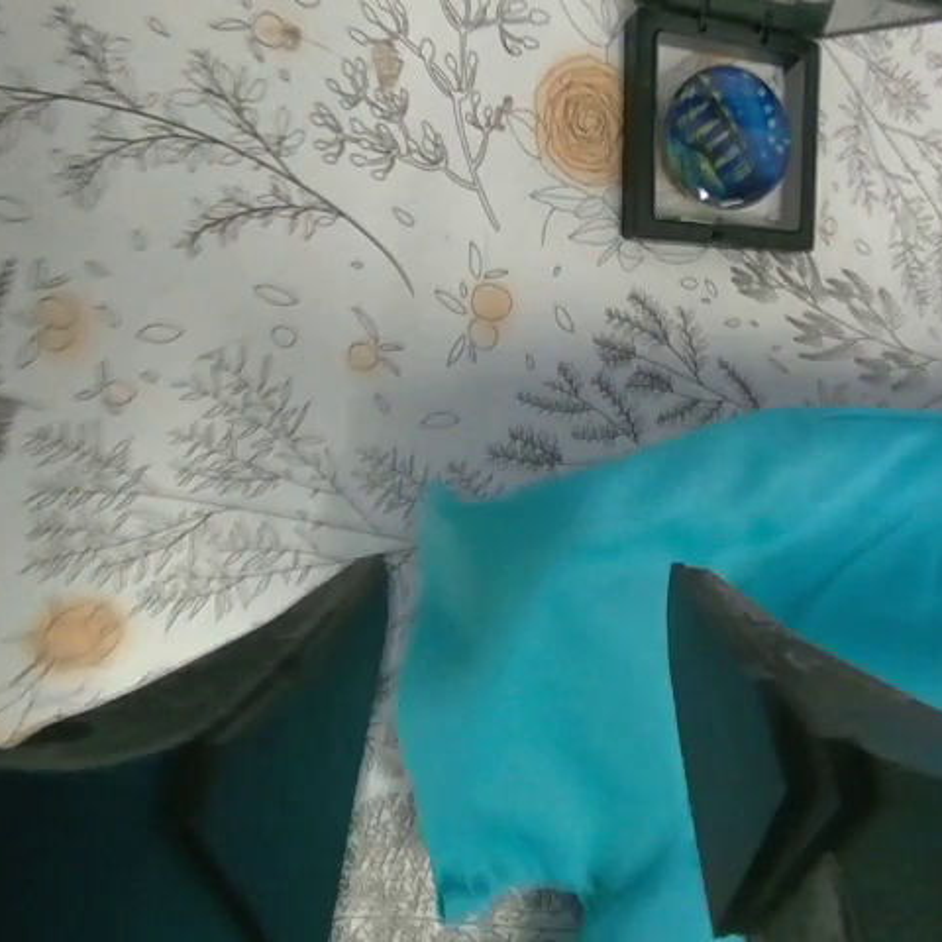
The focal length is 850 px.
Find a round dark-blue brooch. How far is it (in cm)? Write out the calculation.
Location: (725, 122)
Edges: (727, 65), (727, 207)
Size in pixels = 207 - 65 = 142 px
Real size ≈ 4.3 cm
Distance from the camera = focal length × real size / size in pixels = 850 × 4.3 / 142 = 25.7 cm
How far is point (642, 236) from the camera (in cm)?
26.6
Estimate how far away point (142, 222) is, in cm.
21.8
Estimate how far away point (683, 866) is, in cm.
26.5
